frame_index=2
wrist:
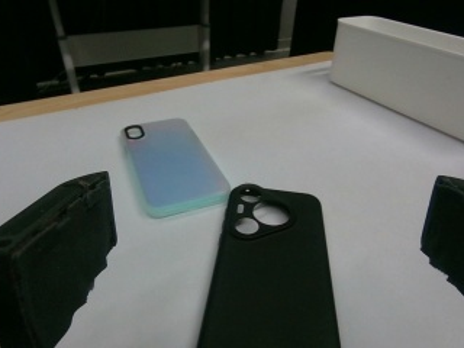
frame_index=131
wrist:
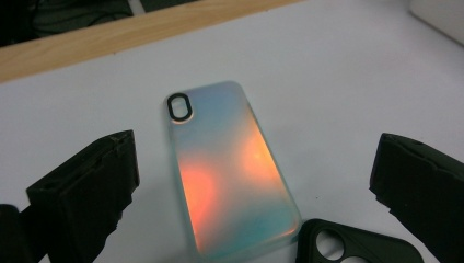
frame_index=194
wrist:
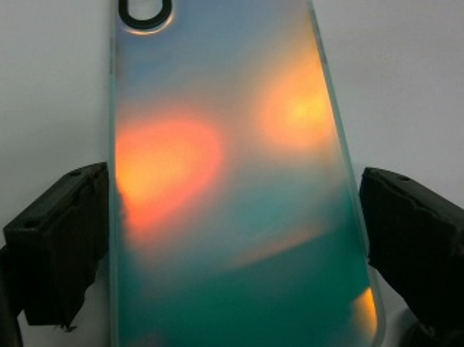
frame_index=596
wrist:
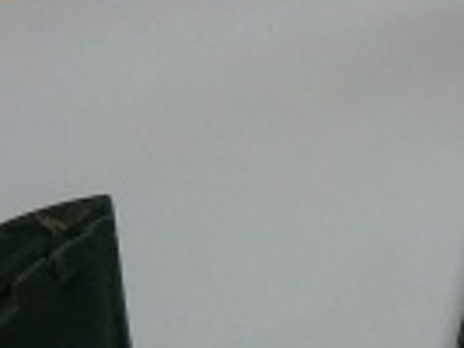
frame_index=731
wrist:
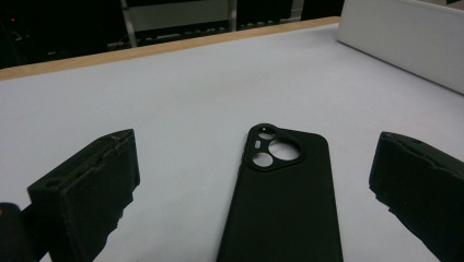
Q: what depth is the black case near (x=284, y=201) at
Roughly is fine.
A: 0.18 m
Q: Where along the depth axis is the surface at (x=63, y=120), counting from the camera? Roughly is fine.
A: 0.25 m
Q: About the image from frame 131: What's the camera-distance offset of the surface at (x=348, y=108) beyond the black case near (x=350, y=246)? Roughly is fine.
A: 0.08 m
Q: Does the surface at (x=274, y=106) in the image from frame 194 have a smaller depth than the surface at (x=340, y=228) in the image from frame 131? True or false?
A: true
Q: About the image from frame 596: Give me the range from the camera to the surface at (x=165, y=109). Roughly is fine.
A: 0.31 m
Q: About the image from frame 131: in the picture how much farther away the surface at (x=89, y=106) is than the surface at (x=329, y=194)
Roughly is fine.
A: 0.04 m
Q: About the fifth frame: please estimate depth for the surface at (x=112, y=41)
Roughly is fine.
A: 1.78 m
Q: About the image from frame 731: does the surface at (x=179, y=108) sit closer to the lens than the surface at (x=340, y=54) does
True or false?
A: true
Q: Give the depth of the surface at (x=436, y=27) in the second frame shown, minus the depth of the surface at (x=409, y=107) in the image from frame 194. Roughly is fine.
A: 0.18 m
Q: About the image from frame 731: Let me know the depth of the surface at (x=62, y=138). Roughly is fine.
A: 0.23 m
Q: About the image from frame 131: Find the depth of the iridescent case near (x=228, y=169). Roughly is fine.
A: 0.19 m
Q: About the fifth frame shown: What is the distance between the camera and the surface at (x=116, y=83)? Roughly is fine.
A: 0.32 m
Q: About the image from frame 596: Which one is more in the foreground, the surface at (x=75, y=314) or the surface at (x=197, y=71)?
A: the surface at (x=75, y=314)
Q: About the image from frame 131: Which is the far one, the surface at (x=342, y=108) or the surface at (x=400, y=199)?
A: the surface at (x=342, y=108)
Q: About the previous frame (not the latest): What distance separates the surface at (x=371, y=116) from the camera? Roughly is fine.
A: 0.29 m
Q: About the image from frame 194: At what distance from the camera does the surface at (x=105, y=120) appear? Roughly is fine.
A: 0.09 m
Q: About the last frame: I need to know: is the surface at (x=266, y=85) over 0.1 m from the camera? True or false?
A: true
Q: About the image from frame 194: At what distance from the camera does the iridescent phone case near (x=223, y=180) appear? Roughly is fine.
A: 0.09 m
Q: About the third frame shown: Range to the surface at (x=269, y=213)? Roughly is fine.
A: 0.09 m
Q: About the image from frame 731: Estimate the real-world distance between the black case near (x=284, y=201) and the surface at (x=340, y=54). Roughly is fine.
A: 0.34 m
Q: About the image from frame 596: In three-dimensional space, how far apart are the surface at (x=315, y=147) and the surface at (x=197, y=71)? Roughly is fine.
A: 0.08 m
